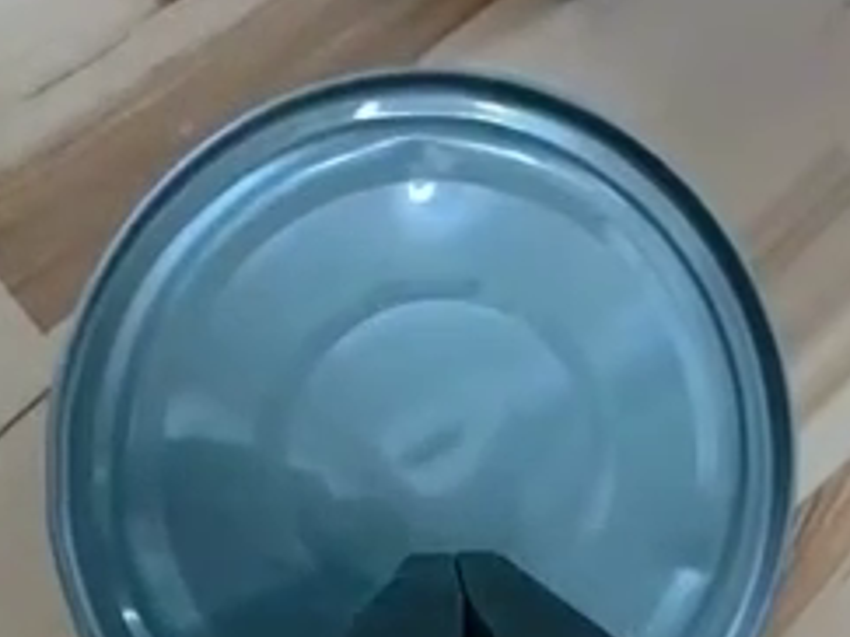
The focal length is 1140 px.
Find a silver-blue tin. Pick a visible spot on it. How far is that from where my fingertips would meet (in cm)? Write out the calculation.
Where the fingertips would meet: at (465, 611), depth ≈ 11.0 cm
Silver-blue tin: at (418, 439), depth ≈ 13.3 cm
Forward = object depth − fingertip depth = 13.3 − 11.0 = 2.3 cm
Right of the fingertips ≈ -0.3 cm
Down from the fingertips ≈ -1.6 cm
Distance = √(forward² + right² + down²) = √(2.3² + (-0.3)² + (-1.6)²) = 2.8 cm
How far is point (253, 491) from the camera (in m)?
0.131
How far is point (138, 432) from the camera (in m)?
0.128
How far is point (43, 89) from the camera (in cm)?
14.2
